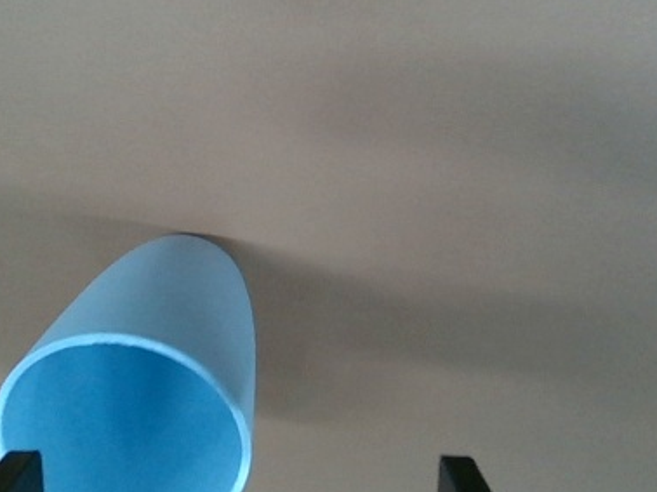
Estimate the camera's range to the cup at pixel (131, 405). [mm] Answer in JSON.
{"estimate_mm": 259}
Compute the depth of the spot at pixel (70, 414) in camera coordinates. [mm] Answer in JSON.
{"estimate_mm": 234}
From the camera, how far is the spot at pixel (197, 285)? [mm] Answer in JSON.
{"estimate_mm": 230}
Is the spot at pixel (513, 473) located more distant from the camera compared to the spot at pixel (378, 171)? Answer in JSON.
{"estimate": true}
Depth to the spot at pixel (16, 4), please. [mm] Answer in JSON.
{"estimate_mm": 240}
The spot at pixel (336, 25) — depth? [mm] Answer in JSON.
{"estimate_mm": 246}
